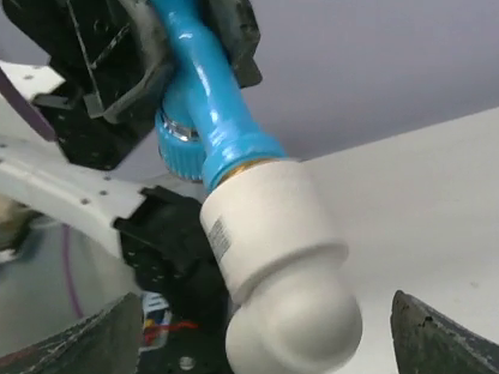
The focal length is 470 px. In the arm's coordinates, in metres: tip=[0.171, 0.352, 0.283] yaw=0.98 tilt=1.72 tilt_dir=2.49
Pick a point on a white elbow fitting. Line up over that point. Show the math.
White elbow fitting: pixel (294, 332)
Where the gripper would land: (267, 304)
Gap right in the picture ~ 0.011 m
Gap up in the picture ~ -0.024 m
Picture right, in the arm's axes = (cos(yaw), sin(yaw)) = (cos(0.98), sin(0.98)) = (0.557, 0.830)
Picture up, in the arm's axes = (-sin(yaw), cos(yaw)) = (-0.830, 0.557)
Move = gap right * picture right + gap up * picture up = 0.011 * (0.557, 0.830) + (-0.024) * (-0.830, 0.557) = (0.026, -0.004) m
Target = tip + move = (0.171, 0.352) + (0.026, -0.004) = (0.197, 0.348) m
Length of the move = sqrt(0.026**2 + (-0.004)**2) = 0.026 m
Lined up before the move (within 0.02 m)? 0.026 >= 0.02, so no
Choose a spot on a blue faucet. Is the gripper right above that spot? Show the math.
Blue faucet: pixel (209, 132)
Where the gripper would land: (267, 304)
Gap right in the picture ~ -0.006 m
Gap up in the picture ~ 0.040 m
Picture right, in the arm's axes = (cos(yaw), sin(yaw)) = (cos(0.98), sin(0.98)) = (0.557, 0.830)
Picture up, in the arm's axes = (-sin(yaw), cos(yaw)) = (-0.830, 0.557)
Move = gap right * picture right + gap up * picture up = -0.006 * (0.557, 0.830) + 0.040 * (-0.830, 0.557) = (-0.037, 0.017) m
Target = tip + move = (0.171, 0.352) + (-0.037, 0.017) = (0.134, 0.369) m
Length of the move = sqrt((-0.037)**2 + 0.017**2) = 0.041 m
Lined up (within 0.02 m)? 0.041 >= 0.02, so no
